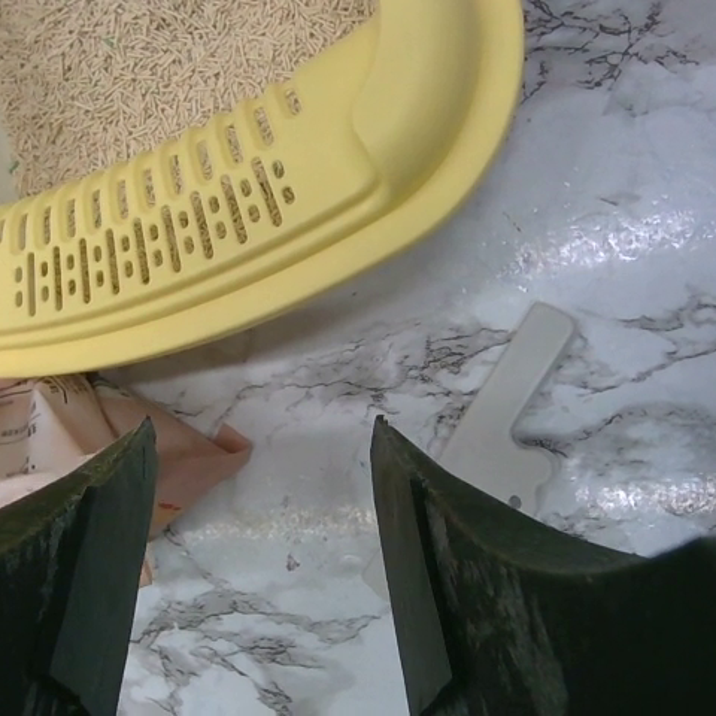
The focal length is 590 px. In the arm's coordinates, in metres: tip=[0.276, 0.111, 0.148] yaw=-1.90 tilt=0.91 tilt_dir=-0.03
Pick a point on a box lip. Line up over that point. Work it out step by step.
Box lip: pixel (403, 163)
Going straight down, the gripper lands at: (379, 397)
Error right in the image ≈ 0.030 m
Error up in the image ≈ 0.076 m
Image right, in the arm's axes = (cos(yaw), sin(yaw)) = (cos(-1.90), sin(-1.90)) = (-0.323, -0.946)
Image up, in the arm's axes = (-sin(yaw), cos(yaw)) = (0.946, -0.323)
Move = error right * image right + error up * image up = 0.030 * (-0.323, -0.946) + 0.076 * (0.946, -0.323) = (0.062, -0.053) m
Target = tip + move = (0.276, 0.111) + (0.062, -0.053) = (0.338, 0.058) m
Length of the move = sqrt(0.062^2 + (-0.053)^2) = 0.082 m
Lined up before the move (within 0.02 m)? 0.082 >= 0.02, so no
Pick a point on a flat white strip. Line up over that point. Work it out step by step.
Flat white strip: pixel (515, 396)
Going straight down, the gripper lands at: (379, 397)
Error right in the image ≈ 0.060 m
Error up in the image ≈ 0.001 m
Image right, in the arm's axes = (cos(yaw), sin(yaw)) = (cos(-1.90), sin(-1.90)) = (-0.323, -0.946)
Image up, in the arm's axes = (-sin(yaw), cos(yaw)) = (0.946, -0.323)
Move = error right * image right + error up * image up = 0.060 * (-0.323, -0.946) + 0.001 * (0.946, -0.323) = (-0.018, -0.057) m
Target = tip + move = (0.276, 0.111) + (-0.018, -0.057) = (0.258, 0.054) m
Length of the move = sqrt((-0.018)^2 + (-0.057)^2) = 0.060 m
Lined up before the move (within 0.02 m)? 0.060 >= 0.02, so no
